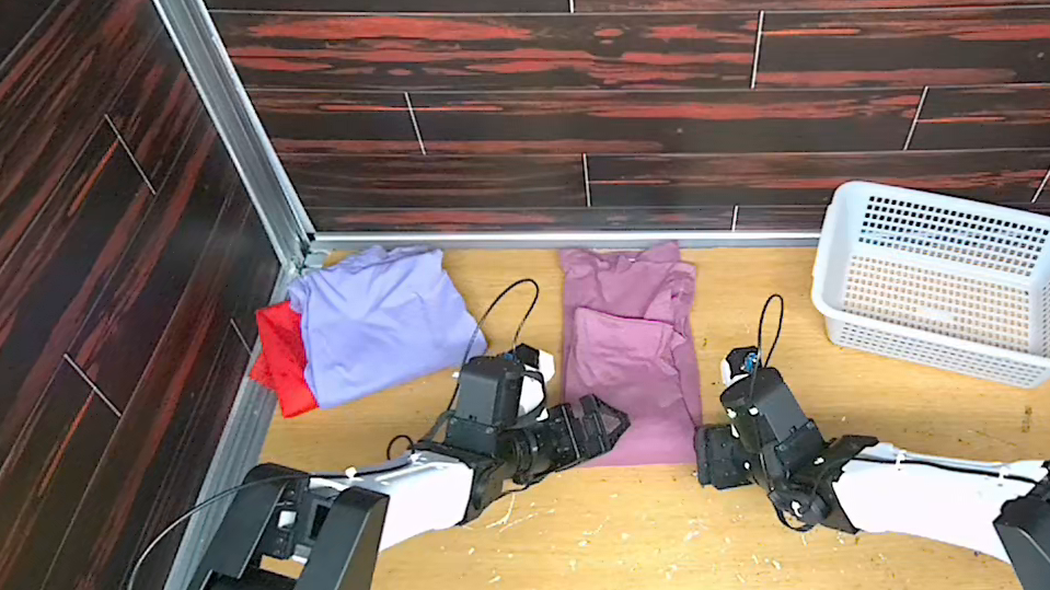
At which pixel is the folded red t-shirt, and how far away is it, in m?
(279, 358), 1.057 m
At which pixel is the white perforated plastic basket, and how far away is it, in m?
(965, 287), 1.161 m
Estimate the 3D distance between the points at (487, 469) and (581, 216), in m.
0.585
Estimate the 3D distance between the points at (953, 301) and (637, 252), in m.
0.461
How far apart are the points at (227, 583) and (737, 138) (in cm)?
84.6
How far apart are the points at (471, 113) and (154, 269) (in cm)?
42.0
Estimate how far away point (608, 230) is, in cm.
126.5
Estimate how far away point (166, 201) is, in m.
0.943
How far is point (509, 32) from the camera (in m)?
0.972
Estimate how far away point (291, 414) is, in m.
1.032
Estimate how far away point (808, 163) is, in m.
1.145
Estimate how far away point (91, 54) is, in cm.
81.4
